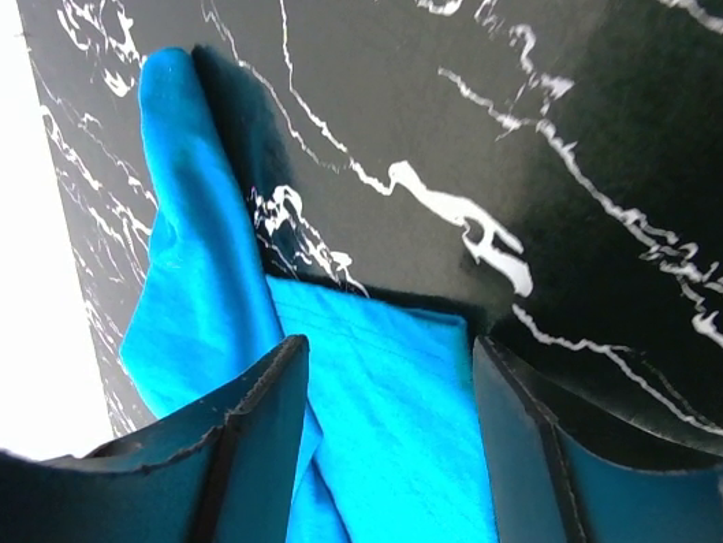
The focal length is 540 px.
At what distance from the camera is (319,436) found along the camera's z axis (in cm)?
24.2

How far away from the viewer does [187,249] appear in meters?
0.215

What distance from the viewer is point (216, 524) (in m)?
0.074

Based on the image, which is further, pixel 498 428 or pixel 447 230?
pixel 447 230

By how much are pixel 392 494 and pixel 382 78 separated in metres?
0.160

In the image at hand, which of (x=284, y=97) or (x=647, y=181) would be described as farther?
(x=284, y=97)

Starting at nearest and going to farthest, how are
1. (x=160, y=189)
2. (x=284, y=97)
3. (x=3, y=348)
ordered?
(x=284, y=97) → (x=160, y=189) → (x=3, y=348)

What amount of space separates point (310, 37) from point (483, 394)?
0.364 feet

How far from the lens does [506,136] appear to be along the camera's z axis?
0.119 meters

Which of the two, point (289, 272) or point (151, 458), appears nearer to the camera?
point (151, 458)

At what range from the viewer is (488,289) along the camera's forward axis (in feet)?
0.459

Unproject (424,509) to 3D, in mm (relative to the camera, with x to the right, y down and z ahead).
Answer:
(24, 91, 202)

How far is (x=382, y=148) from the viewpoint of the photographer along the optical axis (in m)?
0.151

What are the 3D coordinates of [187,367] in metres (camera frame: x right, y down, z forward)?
(-0.074, 0.041, 0.235)

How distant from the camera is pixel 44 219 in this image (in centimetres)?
46.4

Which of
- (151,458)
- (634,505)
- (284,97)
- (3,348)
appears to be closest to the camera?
(634,505)

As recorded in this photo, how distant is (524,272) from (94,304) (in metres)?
0.478

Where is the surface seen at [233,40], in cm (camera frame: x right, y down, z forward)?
(-4.4, -7.9, 18.6)

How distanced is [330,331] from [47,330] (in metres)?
0.457

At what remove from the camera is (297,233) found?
201mm

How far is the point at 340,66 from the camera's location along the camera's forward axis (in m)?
0.151

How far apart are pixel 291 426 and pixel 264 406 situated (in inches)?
1.04

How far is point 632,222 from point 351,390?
0.131 meters
